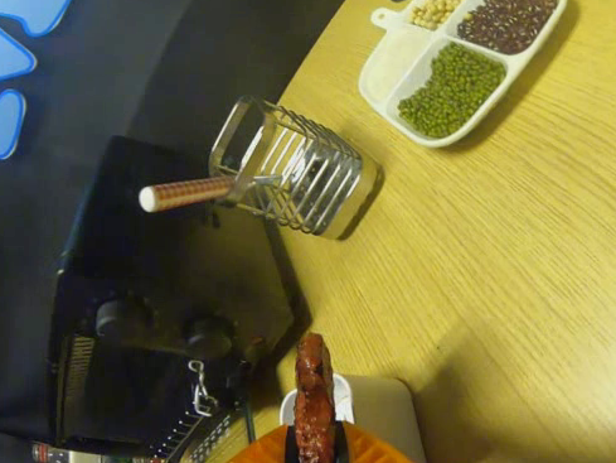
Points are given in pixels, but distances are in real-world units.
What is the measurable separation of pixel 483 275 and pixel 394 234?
0.077 meters

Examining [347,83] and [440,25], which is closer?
[440,25]

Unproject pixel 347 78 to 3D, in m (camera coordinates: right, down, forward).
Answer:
(0.037, -0.168, 0.362)

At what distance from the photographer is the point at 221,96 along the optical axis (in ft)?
1.583

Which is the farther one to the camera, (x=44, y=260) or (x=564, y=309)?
(x=44, y=260)

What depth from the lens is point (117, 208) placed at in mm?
286

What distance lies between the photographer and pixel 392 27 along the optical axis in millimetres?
285

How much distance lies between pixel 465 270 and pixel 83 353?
0.933ft

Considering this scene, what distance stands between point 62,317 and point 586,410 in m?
0.306

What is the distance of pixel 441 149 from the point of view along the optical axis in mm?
239

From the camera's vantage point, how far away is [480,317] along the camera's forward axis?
0.182 metres

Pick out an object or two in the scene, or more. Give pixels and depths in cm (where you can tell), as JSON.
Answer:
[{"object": "wire rack", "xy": [294, 170]}, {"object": "food", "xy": [314, 398], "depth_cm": 10.9}, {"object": "white divided tray", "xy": [382, 76], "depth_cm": 28.6}]

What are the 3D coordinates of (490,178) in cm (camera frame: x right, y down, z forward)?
(9.9, -3.4, 20.1)

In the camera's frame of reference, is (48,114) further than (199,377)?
Yes

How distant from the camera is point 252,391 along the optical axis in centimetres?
32.9

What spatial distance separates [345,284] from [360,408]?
0.130 m

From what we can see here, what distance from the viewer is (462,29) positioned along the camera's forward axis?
22.9cm

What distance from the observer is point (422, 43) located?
0.844 feet
